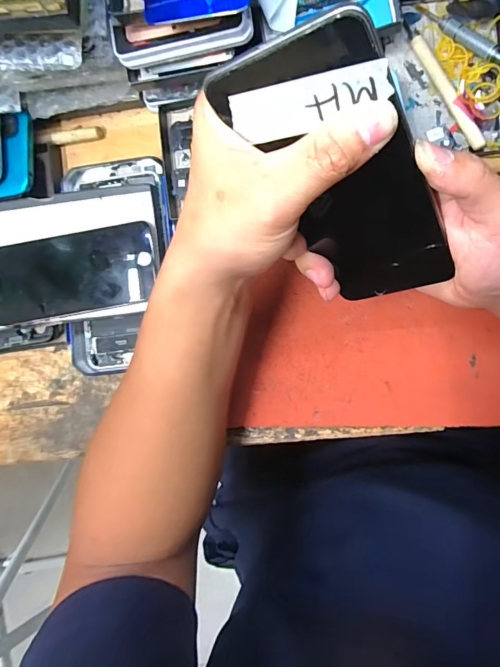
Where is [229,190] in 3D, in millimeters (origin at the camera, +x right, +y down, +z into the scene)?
(-8, -66, 177)

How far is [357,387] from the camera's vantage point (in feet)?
1.04

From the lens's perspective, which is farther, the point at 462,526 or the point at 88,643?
the point at 462,526

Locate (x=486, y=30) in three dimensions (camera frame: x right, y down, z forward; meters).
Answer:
(0.186, -0.239, 0.252)

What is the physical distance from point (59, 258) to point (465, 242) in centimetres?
30.5

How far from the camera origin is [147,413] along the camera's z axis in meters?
0.27

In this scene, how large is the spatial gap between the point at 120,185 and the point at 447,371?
0.31 meters

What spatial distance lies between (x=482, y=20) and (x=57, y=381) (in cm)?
45.9

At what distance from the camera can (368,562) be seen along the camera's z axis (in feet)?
1.08

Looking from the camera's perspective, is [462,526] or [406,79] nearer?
[406,79]

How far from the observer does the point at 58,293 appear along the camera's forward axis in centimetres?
35.2

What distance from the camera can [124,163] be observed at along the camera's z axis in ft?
1.14

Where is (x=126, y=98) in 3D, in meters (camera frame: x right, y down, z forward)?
(-0.099, -0.196, 0.321)

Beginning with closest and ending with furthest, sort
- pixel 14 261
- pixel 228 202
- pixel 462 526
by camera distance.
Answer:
pixel 228 202, pixel 462 526, pixel 14 261

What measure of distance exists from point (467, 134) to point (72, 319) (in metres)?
0.35

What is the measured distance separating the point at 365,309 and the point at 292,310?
0.06m

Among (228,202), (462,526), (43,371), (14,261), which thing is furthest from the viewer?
(43,371)

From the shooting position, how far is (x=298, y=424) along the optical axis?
335mm

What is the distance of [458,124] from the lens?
267mm

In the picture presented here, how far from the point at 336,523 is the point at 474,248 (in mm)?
284

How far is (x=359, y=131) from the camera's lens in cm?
14.8

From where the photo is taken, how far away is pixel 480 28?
25.4cm

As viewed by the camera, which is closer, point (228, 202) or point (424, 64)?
point (228, 202)
